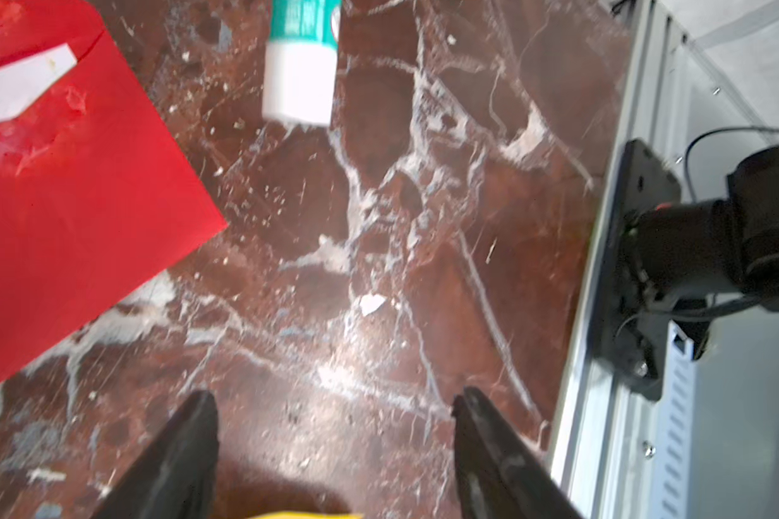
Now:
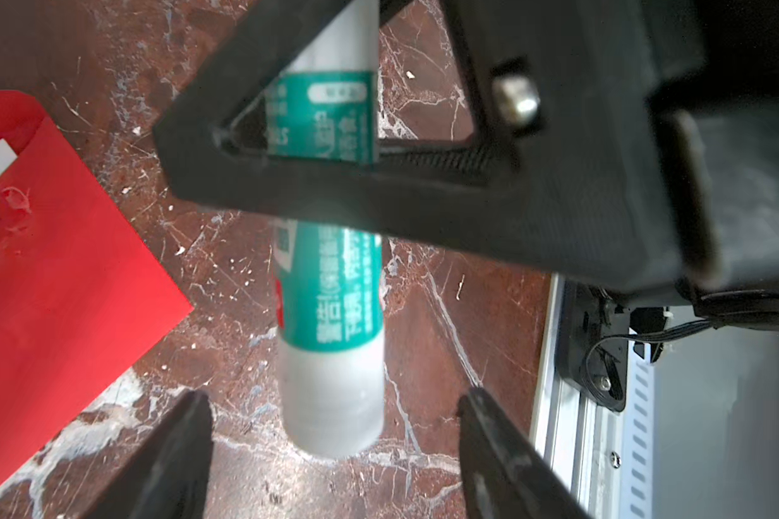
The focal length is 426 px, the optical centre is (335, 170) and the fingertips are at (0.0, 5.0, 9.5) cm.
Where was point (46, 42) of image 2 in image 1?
out of view
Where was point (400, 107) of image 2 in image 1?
[439, 69]
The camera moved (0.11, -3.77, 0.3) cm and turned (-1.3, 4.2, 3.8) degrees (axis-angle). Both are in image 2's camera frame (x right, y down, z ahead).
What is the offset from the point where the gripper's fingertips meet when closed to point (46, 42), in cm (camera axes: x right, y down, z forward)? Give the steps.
In image 1: out of view, so can't triangulate
Estimated depth ≈ 21.0 cm
Right of the camera ≈ -14.3 cm
Down from the camera ≈ -5.9 cm
From the fingertips = (right, down, depth) − fingertips = (-14.3, -5.9, 21.0) − (0.0, 5.0, 9.5) = (-14.3, -10.9, 11.5) cm
Between the fingers? no
